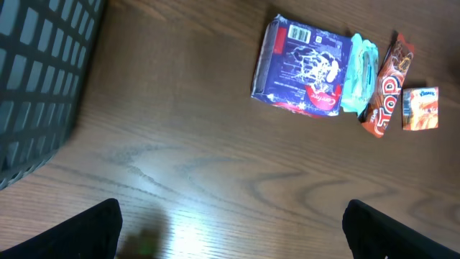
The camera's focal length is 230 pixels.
Q1. If the camera image were accidentally flipped horizontally once, which side of the gripper would the red snack packet near (377, 112) be on, right or left?
A1. left

Q2. Does the red snack packet near (377, 112) lie within pixel columns width / 2 to width?
A2. yes

